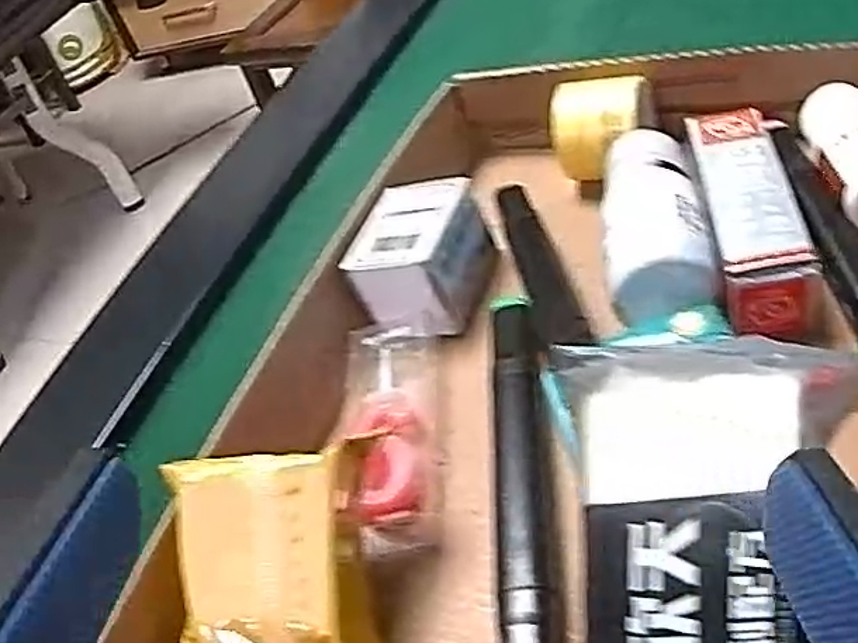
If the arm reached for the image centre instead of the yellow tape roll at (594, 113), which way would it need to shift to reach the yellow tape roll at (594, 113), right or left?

right

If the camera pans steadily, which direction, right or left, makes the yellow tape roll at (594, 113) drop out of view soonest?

left

